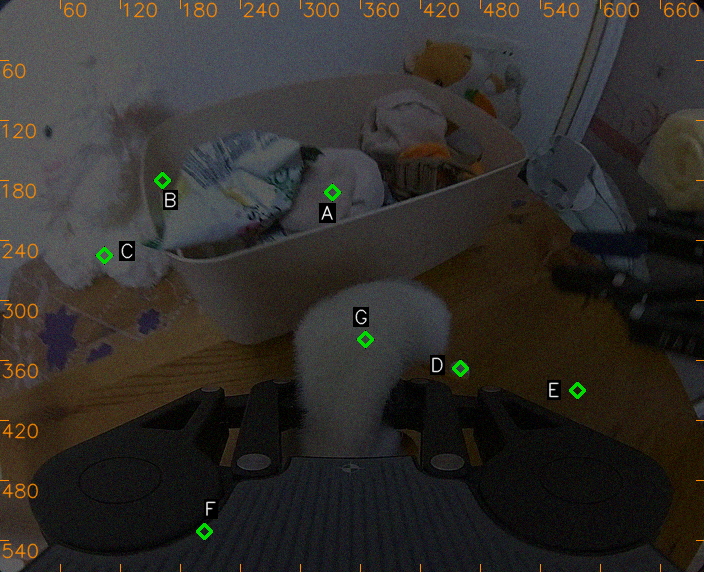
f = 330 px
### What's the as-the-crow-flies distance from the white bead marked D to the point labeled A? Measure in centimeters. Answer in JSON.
{"answer_cm": 16}

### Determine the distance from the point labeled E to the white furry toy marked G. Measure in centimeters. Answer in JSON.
{"answer_cm": 25}

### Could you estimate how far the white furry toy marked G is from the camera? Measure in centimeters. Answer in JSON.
{"answer_cm": 12}

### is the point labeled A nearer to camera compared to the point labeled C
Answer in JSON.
{"answer": true}

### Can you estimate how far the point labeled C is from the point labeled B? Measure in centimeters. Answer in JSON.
{"answer_cm": 8}

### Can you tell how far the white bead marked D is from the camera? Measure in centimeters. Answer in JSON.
{"answer_cm": 25}

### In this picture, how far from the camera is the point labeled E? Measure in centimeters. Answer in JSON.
{"answer_cm": 24}

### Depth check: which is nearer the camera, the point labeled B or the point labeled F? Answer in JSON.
{"answer": "point labeled F"}

